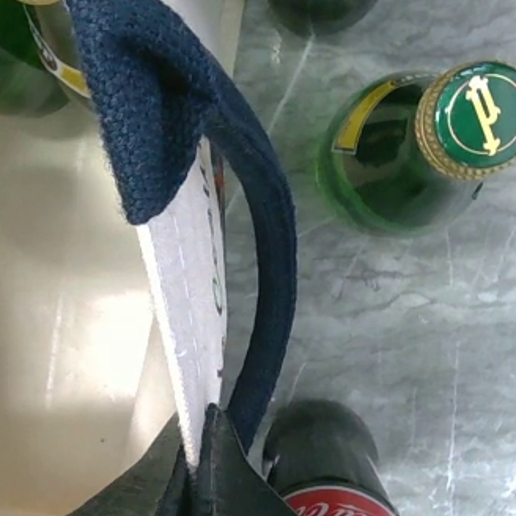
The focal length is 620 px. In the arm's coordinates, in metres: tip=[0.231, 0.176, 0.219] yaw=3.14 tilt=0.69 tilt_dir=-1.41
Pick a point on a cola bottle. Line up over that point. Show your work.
Cola bottle: at (321, 453)
Where the gripper would land: (264, 307)
Offset right in the picture ≈ 0.032 m
Offset up in the picture ≈ -0.054 m
Picture right, in the arm's axes = (cos(yaw), sin(yaw)) = (cos(3.14), sin(3.14)) = (-1.000, 0.002)
Picture up, in the arm's axes = (-sin(yaw), cos(yaw)) = (-0.002, -1.000)
Move = offset right × picture right + offset up × picture up = 0.032 × (-1.000, 0.002) + (-0.054) × (-0.002, -1.000) = (-0.032, 0.054) m
Goal = tip + move = (0.231, 0.176) + (-0.032, 0.054) = (0.199, 0.230) m
Length of the move = √((-0.032)² + 0.054²) = 0.063 m
Lined up before moving (within 0.02 m)? 0.063 ≥ 0.02, so no
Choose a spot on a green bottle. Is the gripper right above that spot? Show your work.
Green bottle: at (408, 158)
Where the gripper would land: (264, 307)
Offset right in the picture ≈ 0.054 m
Offset up in the picture ≈ 0.067 m
Picture right, in the arm's axes = (cos(yaw), sin(yaw)) = (cos(3.14), sin(3.14)) = (-1.000, 0.002)
Picture up, in the arm's axes = (-sin(yaw), cos(yaw)) = (-0.002, -1.000)
Move = offset right × picture right + offset up × picture up = 0.054 × (-1.000, 0.002) + 0.067 × (-0.002, -1.000) = (-0.054, -0.067) m
Goal = tip + move = (0.231, 0.176) + (-0.054, -0.067) = (0.177, 0.109) m
Length of the move = √((-0.054)² + (-0.067)²) = 0.086 m
Lined up (within 0.02 m)? 0.086 ≥ 0.02, so no
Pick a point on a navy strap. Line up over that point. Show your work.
Navy strap: at (164, 95)
Where the gripper would land: (264, 307)
Offset right in the picture ≈ -0.001 m
Offset up in the picture ≈ 0.069 m
Picture right, in the arm's axes = (cos(yaw), sin(yaw)) = (cos(3.14), sin(3.14)) = (-1.000, 0.002)
Picture up, in the arm's axes = (-sin(yaw), cos(yaw)) = (-0.002, -1.000)
Move = offset right × picture right + offset up × picture up = -0.001 × (-1.000, 0.002) + 0.069 × (-0.002, -1.000) = (0.001, -0.069) m
Goal = tip + move = (0.231, 0.176) + (0.001, -0.069) = (0.232, 0.107) m
Length of the move = √(0.001² + (-0.069)²) = 0.069 m
Lined up before moving (within 0.02 m)? 0.069 ≥ 0.02, so no
